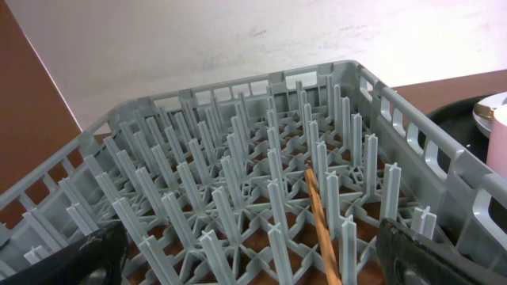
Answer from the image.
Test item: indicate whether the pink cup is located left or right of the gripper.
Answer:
The pink cup? right.
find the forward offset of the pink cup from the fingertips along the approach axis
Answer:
About 6.5 inches.
